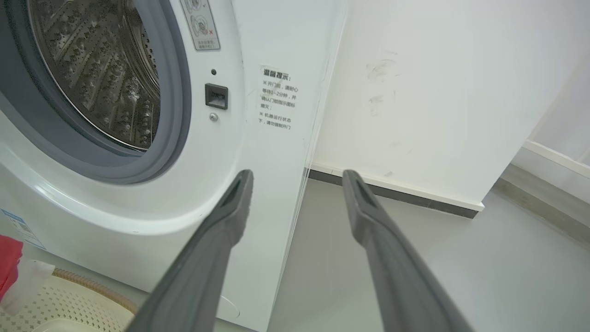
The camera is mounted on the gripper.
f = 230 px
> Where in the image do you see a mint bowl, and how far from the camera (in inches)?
Not found
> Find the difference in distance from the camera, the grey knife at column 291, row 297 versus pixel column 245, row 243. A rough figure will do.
No grey knife visible
> At what distance from the camera does pixel column 73, row 308 appear? A rough figure will do.
About 15 inches
